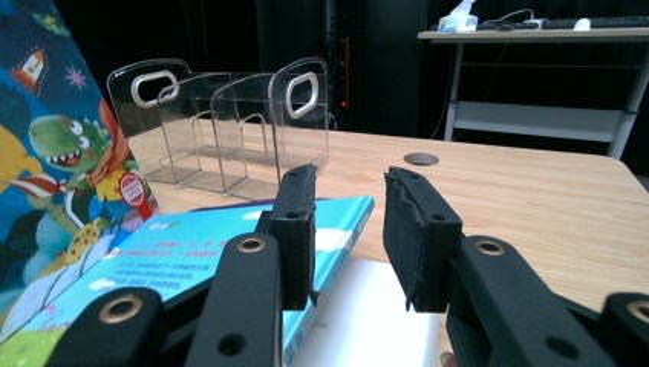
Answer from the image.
1. Tell me the depth offset from the flat-lying blue-and-green book @ (190, 260) to the spot at (346, 155).
0.284 metres
2. Work out how far the spot at (299, 335) is from the camera's viewpoint.
0.141 metres
3. What distance separates the white book @ (368, 321) from the camera?
0.188 metres
4. Compare the spot at (354, 228) with the spot at (192, 194): which one is closer to the camera?
The spot at (354, 228)
